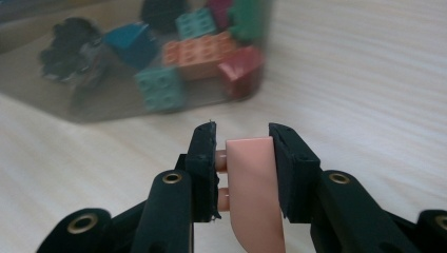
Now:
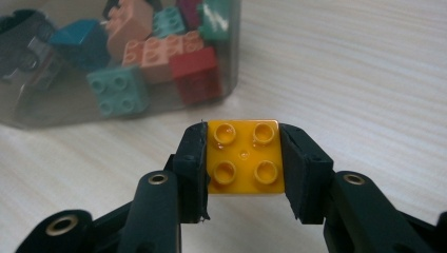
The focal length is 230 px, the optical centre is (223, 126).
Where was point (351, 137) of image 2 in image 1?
[371, 130]
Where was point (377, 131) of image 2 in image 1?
[397, 124]
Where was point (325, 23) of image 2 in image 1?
[348, 19]
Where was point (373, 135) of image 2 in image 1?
[392, 128]
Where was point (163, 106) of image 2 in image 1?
[198, 103]
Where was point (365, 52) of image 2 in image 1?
[387, 47]
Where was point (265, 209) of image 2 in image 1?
hidden
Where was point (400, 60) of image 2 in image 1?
[422, 55]
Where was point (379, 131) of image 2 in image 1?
[398, 124]
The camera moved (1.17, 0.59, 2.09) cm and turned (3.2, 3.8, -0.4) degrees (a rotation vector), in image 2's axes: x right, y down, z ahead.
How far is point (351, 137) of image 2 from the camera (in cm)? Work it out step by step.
Same point in image 1: (371, 130)
Lens distortion: small
With the camera's turn undone = (371, 130) rotated by (-3.2, -3.8, 0.4) degrees = (351, 143)
Disparity in y = 143 - 137 = 6 px, too small to triangulate
Depth by eye ≈ 15.6 cm
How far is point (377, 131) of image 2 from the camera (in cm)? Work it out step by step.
Same point in image 1: (397, 124)
Lens distortion: small
With the camera's turn undone = (397, 124) rotated by (-3.2, -3.8, 0.4) degrees = (374, 138)
Disparity in y = 138 - 131 = 7 px, too small to triangulate
Depth by eye ≈ 15.6 cm
